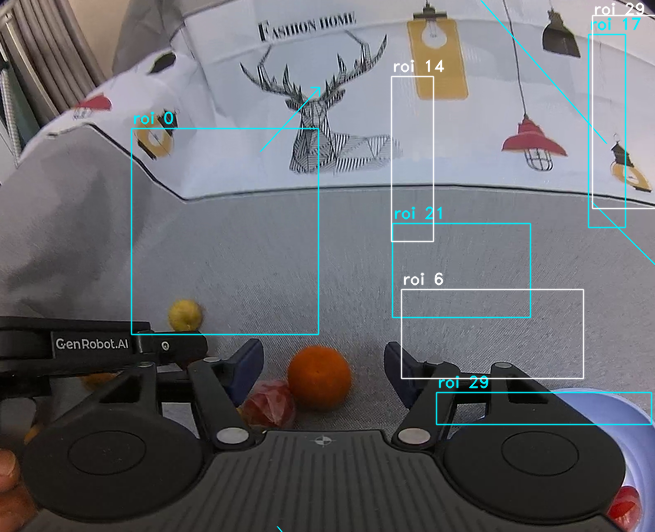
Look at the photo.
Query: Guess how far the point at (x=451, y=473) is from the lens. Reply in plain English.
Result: Its depth is about 0.043 meters.
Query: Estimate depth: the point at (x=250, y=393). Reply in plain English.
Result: Somewhere near 0.162 meters.
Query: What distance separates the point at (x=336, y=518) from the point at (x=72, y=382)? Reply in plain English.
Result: About 0.321 meters.
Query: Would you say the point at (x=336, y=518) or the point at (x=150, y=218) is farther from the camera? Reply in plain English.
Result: The point at (x=150, y=218) sits farther back.
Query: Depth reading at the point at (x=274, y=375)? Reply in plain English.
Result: It's 0.192 meters away.
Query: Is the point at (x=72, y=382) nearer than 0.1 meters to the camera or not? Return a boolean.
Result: false
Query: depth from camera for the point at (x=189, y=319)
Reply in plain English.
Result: Maybe 0.217 meters.
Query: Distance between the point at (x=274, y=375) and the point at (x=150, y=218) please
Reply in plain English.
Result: ~0.251 meters
